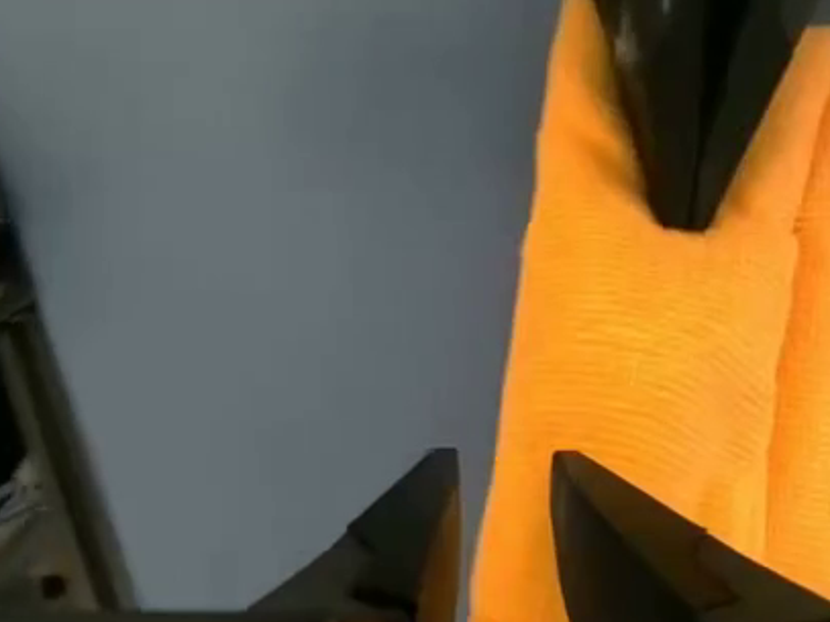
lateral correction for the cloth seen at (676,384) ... Right
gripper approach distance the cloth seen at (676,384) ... 19 millimeters
